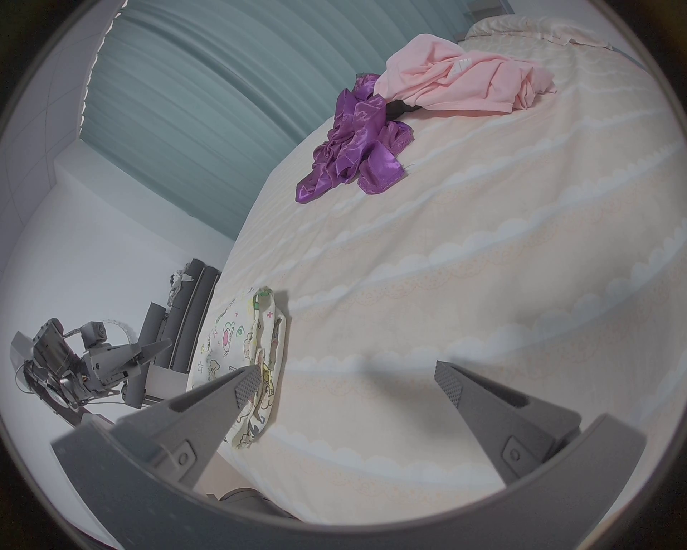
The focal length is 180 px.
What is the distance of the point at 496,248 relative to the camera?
0.108m

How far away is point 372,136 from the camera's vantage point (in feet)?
0.892

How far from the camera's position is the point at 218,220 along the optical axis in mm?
1887

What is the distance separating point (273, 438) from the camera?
15.2 cm

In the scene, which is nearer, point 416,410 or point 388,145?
point 416,410

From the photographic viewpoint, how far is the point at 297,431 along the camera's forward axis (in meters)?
0.141

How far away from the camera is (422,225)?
0.161m

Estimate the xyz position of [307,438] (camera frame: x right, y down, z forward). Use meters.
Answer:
(-0.032, 0.147, 0.132)

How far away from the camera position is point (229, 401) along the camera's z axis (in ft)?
0.199

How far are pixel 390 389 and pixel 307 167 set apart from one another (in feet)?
2.081

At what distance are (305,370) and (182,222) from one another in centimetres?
240.6

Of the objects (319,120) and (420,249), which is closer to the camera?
(420,249)

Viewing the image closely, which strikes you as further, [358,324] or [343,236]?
[343,236]

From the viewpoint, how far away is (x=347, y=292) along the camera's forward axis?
0.610ft

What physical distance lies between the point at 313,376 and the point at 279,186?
0.741 m

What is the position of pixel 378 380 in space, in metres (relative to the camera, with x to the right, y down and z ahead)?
(0.026, 0.077, 0.124)

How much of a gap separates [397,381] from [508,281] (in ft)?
0.328

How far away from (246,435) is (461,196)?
34.1 cm

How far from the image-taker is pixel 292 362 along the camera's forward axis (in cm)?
19.0

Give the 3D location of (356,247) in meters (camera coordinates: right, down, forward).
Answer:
(0.015, -0.032, 0.211)

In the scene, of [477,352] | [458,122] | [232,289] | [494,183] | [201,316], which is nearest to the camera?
[477,352]

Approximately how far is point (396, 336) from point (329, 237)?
0.170 meters

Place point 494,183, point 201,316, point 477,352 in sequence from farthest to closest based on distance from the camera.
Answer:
point 201,316
point 494,183
point 477,352
